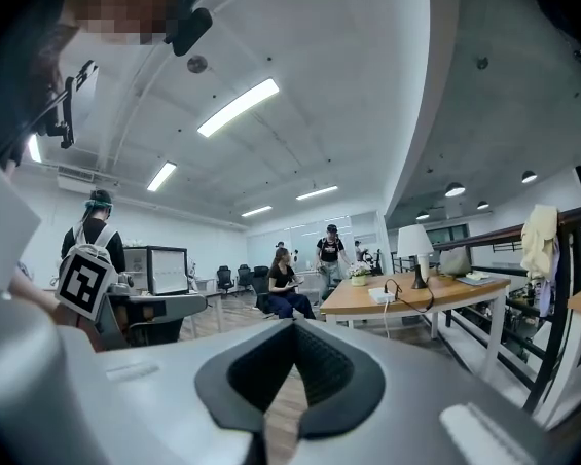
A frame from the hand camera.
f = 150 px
[request] Can you estimate how far the spot at (x=204, y=113) is from the spot at (x=171, y=210)? Measure in meters. Round it. Number only.
[reply] 2.9
[request] Distance of the lamp at (x=415, y=248) from the lens? Measure in meters. Round it. Number only.
[reply] 0.7
[request] The spot at (x=232, y=149) is how far from the camera? Measure in meters. Round it. Number only.
[reply] 3.3
